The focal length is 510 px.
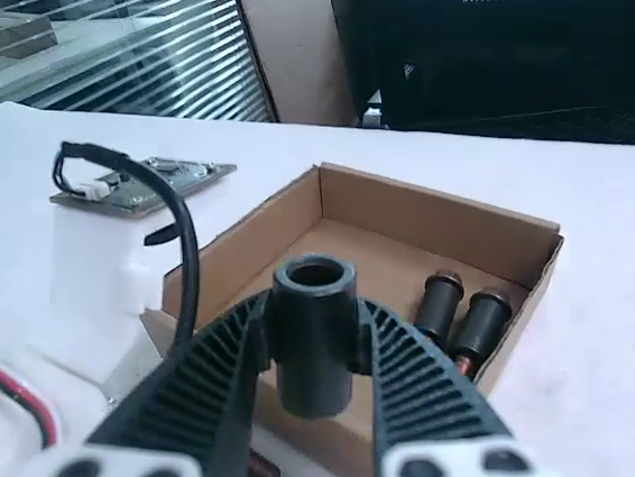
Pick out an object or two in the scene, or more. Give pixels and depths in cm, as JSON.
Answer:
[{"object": "dark sleeve", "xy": [313, 344], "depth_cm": 11.8}]

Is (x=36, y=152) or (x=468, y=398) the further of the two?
(x=36, y=152)

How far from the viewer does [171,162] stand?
1.647 ft

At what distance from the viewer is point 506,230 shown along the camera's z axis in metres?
0.289

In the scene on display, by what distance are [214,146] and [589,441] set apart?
438mm

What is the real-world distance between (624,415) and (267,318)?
19.0 centimetres

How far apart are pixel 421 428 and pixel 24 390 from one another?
26.9cm

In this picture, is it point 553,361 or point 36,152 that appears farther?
point 36,152

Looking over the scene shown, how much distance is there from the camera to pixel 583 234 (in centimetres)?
33.3

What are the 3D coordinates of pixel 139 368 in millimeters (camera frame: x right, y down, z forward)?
(-97, 71, 280)

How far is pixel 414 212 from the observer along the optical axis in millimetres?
323

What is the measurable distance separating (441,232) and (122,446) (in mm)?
261

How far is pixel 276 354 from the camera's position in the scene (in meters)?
0.125

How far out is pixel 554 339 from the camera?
270 millimetres

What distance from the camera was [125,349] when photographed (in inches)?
11.52

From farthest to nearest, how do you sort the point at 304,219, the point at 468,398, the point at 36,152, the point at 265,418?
the point at 36,152 > the point at 304,219 > the point at 265,418 > the point at 468,398

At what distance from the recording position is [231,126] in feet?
1.908

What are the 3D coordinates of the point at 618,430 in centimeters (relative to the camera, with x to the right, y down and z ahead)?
(13.0, 8.2, 22.3)
